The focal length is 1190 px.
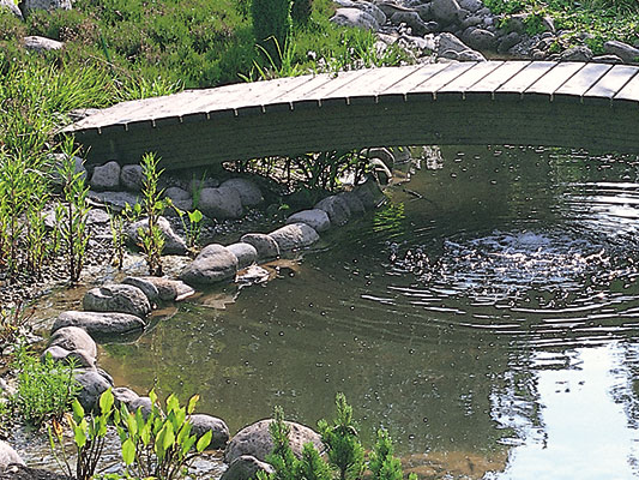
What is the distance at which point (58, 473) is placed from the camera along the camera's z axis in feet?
12.7

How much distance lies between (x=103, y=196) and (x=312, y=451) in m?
4.73

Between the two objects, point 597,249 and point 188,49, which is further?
point 188,49

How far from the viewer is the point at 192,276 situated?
20.9 ft

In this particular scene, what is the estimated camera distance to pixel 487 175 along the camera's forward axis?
27.9 ft

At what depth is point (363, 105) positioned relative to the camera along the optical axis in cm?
744

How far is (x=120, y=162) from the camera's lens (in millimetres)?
7700

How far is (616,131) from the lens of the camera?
7.20 m

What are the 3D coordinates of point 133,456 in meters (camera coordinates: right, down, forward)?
(-0.49, 0.57, 3.21)

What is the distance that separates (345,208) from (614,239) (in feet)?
5.69

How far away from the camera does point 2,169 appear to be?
6.77 m

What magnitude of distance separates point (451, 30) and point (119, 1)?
4353mm

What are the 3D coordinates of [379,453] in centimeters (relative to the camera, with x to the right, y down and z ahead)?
(14, 51, 284)

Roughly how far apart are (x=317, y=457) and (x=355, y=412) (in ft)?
6.34

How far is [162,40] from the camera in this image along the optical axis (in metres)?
10.3

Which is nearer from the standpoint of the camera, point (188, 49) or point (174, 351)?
point (174, 351)

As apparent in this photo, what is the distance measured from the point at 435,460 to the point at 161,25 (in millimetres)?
6829

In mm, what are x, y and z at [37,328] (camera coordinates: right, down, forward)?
(-1278, 402, 5629)

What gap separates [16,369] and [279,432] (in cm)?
230

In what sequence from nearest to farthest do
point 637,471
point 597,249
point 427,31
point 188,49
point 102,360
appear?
point 637,471, point 102,360, point 597,249, point 188,49, point 427,31

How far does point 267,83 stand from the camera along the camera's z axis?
819cm

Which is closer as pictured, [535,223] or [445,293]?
[445,293]

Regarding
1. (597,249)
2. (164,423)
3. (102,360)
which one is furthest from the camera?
(597,249)
